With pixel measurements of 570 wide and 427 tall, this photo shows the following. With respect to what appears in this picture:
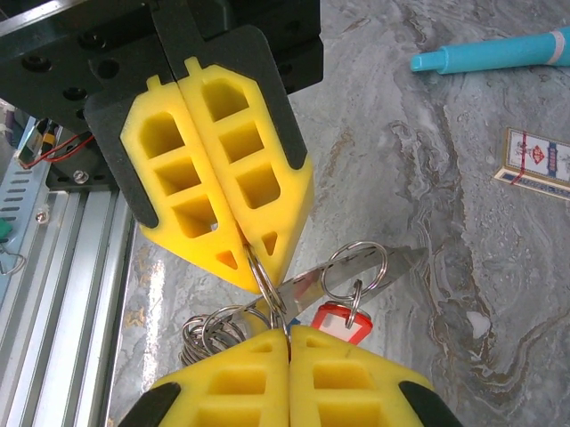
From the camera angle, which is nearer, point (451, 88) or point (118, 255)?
point (118, 255)

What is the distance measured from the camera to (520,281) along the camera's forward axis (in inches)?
11.84

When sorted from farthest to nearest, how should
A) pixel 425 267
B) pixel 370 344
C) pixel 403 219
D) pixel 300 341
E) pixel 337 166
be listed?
pixel 337 166
pixel 403 219
pixel 425 267
pixel 370 344
pixel 300 341

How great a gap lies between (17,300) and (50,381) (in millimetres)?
77

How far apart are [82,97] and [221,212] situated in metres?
0.062

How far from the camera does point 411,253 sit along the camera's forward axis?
30.1 centimetres

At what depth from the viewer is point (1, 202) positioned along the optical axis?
33.2cm

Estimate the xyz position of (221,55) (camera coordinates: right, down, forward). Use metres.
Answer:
(-0.017, -0.042, 0.091)

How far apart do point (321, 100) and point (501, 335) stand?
0.296 metres

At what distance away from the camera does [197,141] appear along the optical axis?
93 millimetres

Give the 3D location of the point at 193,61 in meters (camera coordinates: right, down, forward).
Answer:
(-0.024, -0.040, 0.091)

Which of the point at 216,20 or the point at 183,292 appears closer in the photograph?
the point at 216,20

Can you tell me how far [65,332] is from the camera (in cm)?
27.6

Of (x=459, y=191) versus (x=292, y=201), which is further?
(x=459, y=191)

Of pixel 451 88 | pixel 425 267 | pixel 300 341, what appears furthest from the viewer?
pixel 451 88

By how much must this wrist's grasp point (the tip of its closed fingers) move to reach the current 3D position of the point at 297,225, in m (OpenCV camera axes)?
(0.002, -0.032, 0.007)

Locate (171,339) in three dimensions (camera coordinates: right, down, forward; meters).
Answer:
(-0.091, 0.099, 0.274)

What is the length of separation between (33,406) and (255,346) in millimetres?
269

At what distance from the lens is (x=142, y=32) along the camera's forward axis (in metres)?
0.097

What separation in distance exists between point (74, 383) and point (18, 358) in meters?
0.050

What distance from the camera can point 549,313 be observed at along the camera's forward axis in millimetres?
288

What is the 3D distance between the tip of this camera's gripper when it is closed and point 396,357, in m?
0.210

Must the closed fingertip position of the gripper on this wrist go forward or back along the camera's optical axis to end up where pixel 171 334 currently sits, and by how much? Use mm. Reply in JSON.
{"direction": "forward", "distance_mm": 182}

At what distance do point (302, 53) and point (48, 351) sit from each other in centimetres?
29.0

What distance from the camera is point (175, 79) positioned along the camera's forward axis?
0.093 metres

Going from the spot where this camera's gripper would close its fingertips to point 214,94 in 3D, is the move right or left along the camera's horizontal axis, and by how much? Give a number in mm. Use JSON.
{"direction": "left", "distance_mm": 21}

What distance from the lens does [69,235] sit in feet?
1.042
